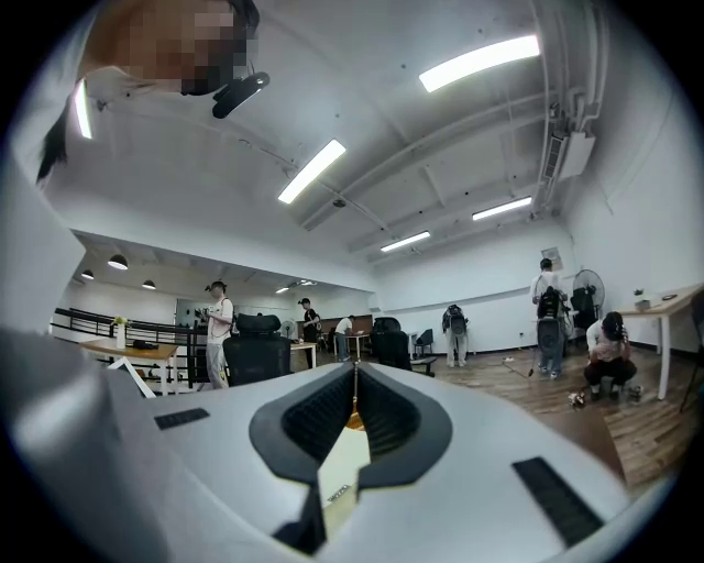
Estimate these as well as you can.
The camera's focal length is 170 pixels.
Operator: Estimate depth: the surface at x=418, y=317. Use m.
Robot: Its depth is about 4.63 m.
Operator: What is the depth separation between the surface at x=224, y=173 and the surface at x=282, y=307, the farther of the two? Use m.
Robot: About 3.09 m further away.
Operator: What's the range from the camera to the surface at x=430, y=165? Use m.
Robot: 2.36 m.
